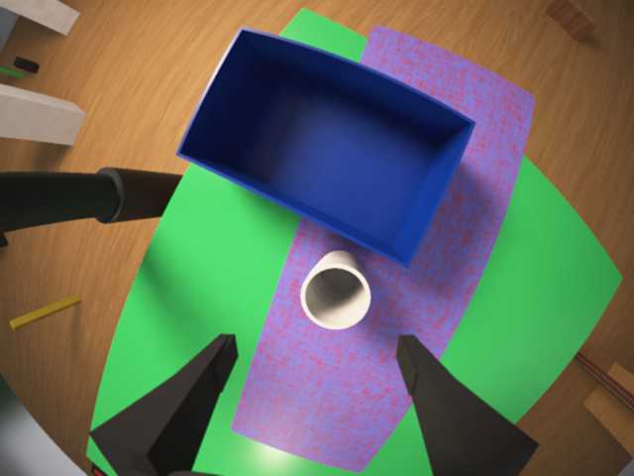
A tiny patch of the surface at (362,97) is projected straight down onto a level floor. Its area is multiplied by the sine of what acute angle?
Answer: Approx. 1 deg.
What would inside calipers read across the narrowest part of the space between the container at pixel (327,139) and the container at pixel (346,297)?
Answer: Approx. 2.2 centimeters.
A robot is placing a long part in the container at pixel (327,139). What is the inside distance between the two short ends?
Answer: Approx. 24.0 centimeters.
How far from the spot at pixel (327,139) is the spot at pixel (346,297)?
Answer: Approx. 19.0 centimeters.
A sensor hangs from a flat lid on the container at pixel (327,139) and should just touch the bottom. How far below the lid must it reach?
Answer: Approx. 10.0 centimeters.
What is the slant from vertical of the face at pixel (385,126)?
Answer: Approx. 90 deg.
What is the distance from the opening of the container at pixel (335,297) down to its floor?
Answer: Approx. 9.5 centimeters.
